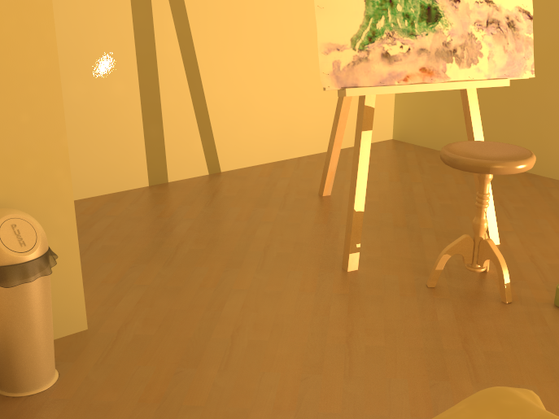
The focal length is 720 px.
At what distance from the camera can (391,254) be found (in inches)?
124

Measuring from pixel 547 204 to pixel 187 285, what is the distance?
6.83 feet

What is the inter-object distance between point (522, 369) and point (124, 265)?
1.65 meters

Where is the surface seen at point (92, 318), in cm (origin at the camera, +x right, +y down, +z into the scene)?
(-66, 39, 258)

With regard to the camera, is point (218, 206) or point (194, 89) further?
point (194, 89)

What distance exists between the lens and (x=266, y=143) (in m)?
4.58

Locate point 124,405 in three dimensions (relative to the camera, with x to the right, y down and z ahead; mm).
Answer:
(-441, 557, 2055)

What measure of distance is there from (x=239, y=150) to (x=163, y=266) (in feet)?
5.18

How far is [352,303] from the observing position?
8.79ft

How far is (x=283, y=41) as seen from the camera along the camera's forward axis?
4.47 metres

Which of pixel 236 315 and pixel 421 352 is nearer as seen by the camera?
pixel 421 352

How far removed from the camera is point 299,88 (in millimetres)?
4638

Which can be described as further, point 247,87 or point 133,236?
point 247,87

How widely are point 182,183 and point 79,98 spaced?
75 cm

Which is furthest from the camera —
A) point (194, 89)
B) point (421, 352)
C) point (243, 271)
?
point (194, 89)

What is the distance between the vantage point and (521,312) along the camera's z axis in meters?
2.60

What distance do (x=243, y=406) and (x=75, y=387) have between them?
1.68ft

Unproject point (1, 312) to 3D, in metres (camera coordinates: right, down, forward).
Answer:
(-0.76, 0.28, 2.01)

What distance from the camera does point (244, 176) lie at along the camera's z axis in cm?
433

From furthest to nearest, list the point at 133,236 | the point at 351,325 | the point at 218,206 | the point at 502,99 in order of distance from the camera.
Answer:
the point at 502,99 > the point at 218,206 > the point at 133,236 > the point at 351,325

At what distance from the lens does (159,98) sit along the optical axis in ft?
13.3

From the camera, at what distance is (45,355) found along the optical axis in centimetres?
212

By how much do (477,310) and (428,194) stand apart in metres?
1.46
